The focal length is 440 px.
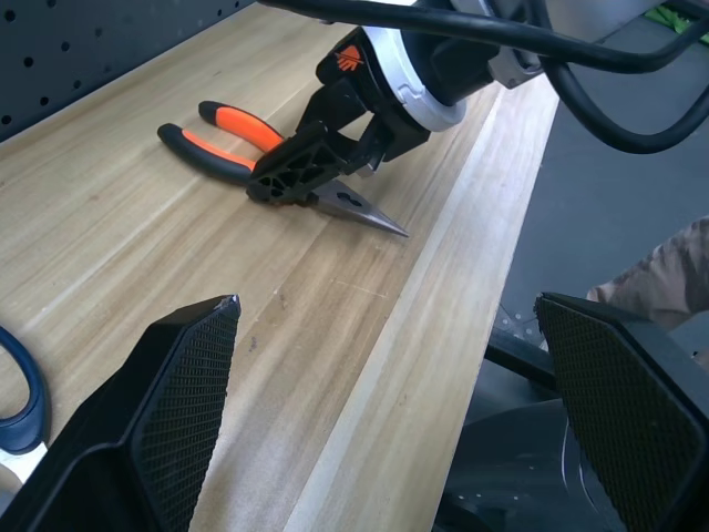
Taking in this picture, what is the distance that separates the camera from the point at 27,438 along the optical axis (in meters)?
0.163

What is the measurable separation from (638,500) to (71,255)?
0.789 ft

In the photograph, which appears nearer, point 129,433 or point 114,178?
point 129,433

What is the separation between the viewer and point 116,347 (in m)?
0.195

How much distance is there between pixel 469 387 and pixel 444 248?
0.286 ft

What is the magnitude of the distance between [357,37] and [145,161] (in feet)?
0.490

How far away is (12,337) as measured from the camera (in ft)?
0.596

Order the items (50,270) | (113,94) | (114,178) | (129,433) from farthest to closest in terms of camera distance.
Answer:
(113,94) > (114,178) > (50,270) > (129,433)

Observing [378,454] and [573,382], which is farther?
[378,454]

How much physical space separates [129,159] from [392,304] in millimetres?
176

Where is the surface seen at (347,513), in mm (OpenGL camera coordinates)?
(-3, -101, -177)

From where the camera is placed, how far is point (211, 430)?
8.2 cm

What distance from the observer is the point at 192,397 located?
0.073 m

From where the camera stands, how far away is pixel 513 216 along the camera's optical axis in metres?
0.301

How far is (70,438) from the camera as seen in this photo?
0.057 metres

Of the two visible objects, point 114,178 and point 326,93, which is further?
point 114,178

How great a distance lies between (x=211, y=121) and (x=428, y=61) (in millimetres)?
163

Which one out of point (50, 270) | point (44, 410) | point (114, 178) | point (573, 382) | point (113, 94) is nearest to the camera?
point (573, 382)

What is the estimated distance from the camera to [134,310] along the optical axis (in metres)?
0.205

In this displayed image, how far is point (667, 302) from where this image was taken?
0.885 meters

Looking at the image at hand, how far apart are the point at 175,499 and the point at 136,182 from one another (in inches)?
8.70

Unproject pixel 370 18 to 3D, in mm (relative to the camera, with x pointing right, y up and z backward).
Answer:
(5, 77, -133)

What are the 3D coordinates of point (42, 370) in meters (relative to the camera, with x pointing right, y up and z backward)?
(-0.134, -0.044, -0.184)
